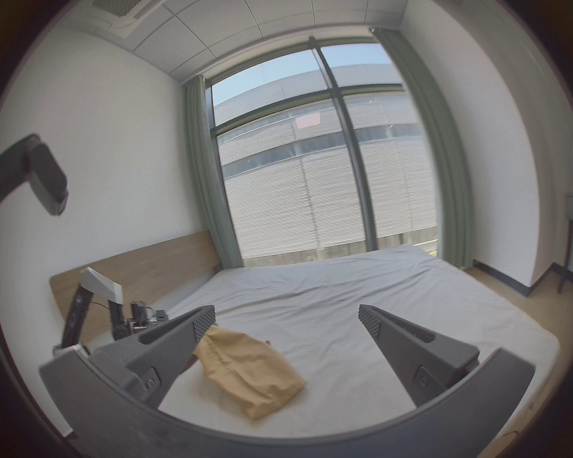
From where this photo was taken, how far away is point (236, 272)? Tell me briefly.
Point (236, 272) sits 1.52 meters from the camera.
How far are point (317, 254) and point (377, 336) from each other? Tell me briefly.
The actual distance between point (317, 254) and point (377, 336) is close to 1.54 meters.
i need the depth for point (291, 354)
Tell me briefly.
The distance from the camera to point (291, 354) is 0.47 meters.
does the camera sit more than 1 meter from point (283, 200)
Reply YES or NO.
YES
I'm wondering how far point (283, 200) is from point (394, 308). Tell me briefly.
The estimated distance from point (283, 200) to point (394, 308) is 1.30 meters.
Please compute the straight-line distance between point (368, 237) and point (291, 354). Tell me briefly.
The vector from point (368, 237) to point (291, 354) has a length of 1.25 meters.
